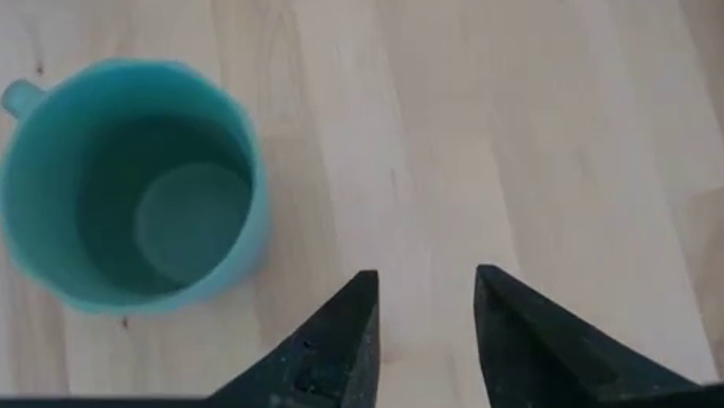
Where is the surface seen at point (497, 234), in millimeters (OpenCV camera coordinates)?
(74, 17, 275)

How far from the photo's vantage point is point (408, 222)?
0.274 m

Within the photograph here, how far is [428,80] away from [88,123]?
6.94 inches

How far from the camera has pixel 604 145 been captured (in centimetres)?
28.9

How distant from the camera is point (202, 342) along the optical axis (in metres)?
0.256

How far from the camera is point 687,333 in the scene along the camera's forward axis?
26.9cm

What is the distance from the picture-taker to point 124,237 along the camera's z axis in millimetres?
247

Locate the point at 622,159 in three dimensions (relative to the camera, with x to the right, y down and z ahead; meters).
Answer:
(0.151, -0.026, 0.287)

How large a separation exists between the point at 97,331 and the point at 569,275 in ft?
0.812

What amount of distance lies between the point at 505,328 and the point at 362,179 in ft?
0.651

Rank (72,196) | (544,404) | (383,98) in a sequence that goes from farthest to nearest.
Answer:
1. (383,98)
2. (72,196)
3. (544,404)

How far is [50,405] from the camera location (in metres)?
0.035

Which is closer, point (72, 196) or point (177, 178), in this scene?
point (72, 196)

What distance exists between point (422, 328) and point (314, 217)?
3.22 inches

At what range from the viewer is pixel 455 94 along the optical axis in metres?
0.290

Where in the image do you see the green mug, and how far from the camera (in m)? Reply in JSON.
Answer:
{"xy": [130, 184], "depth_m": 0.246}

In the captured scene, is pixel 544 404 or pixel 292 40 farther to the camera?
pixel 292 40

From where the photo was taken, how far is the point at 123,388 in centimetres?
25.0
